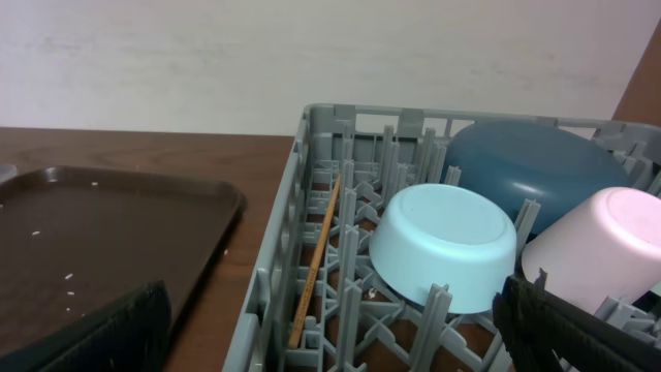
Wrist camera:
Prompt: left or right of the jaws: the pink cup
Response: right

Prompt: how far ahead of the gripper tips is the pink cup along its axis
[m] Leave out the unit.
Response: 0.112

